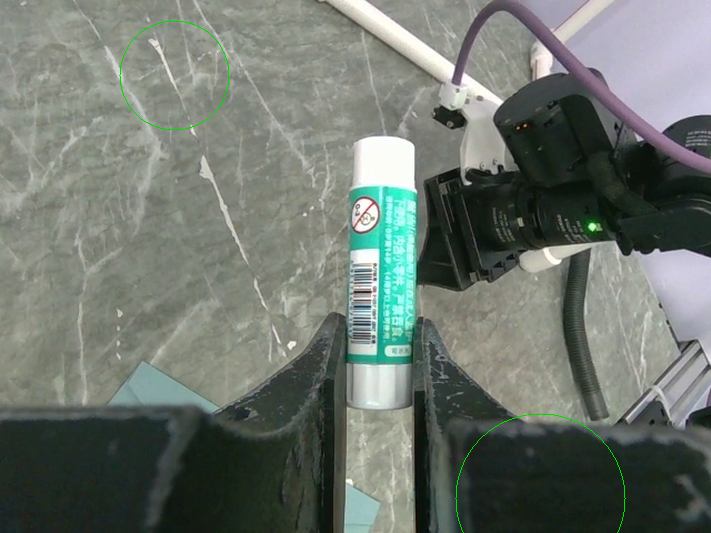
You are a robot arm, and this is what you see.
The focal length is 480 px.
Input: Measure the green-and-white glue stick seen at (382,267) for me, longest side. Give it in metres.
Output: Best guess, 0.073 metres.
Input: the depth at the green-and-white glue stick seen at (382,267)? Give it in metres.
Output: 0.127 metres or so.
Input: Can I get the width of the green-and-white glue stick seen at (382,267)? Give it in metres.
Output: About 0.018 metres across.
